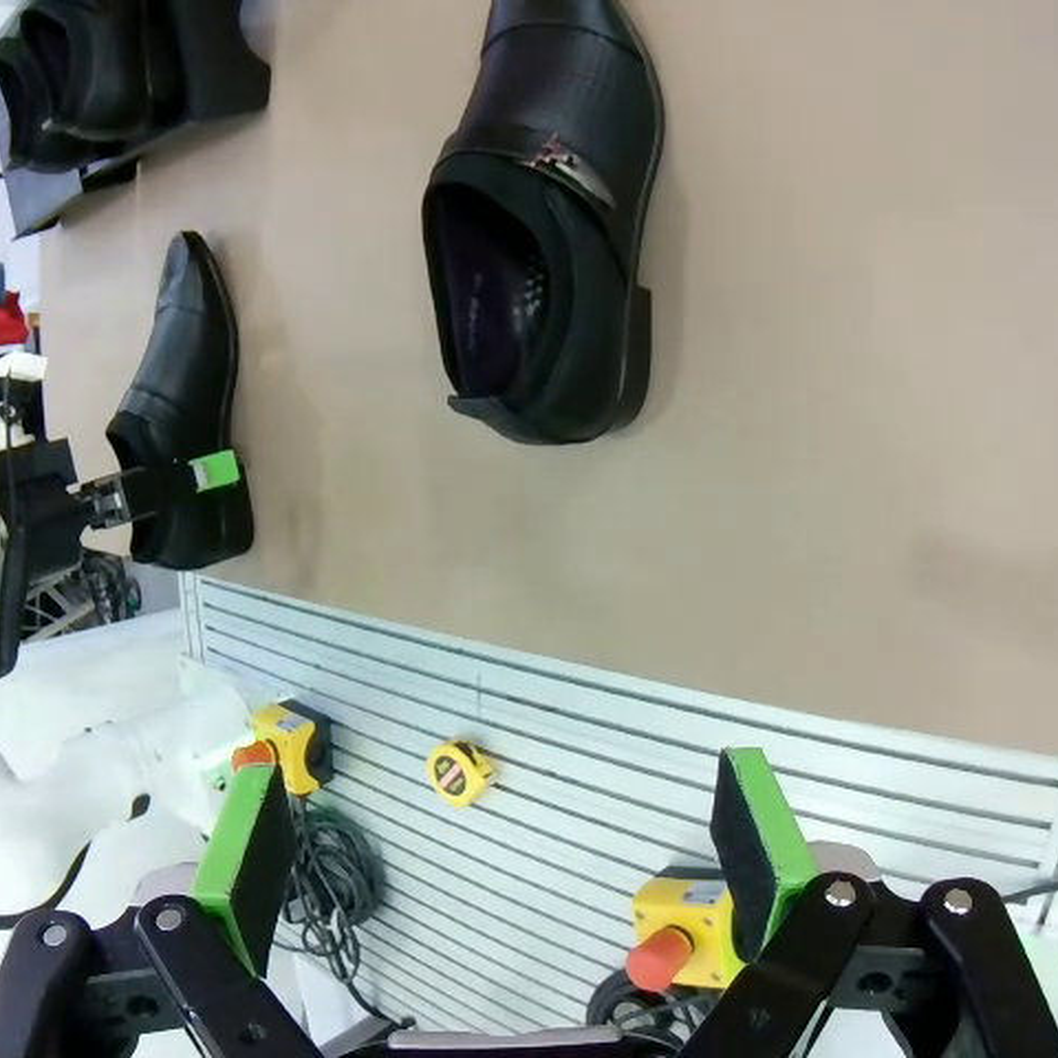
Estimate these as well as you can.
How wide does the yellow tape measure at x=457, y=770 measure, in inches? About 2.3 inches.
Camera-wise, the yellow tape measure at x=457, y=770 or the shoe at x=545, y=170, which is closer? It looks like the shoe is nearer.
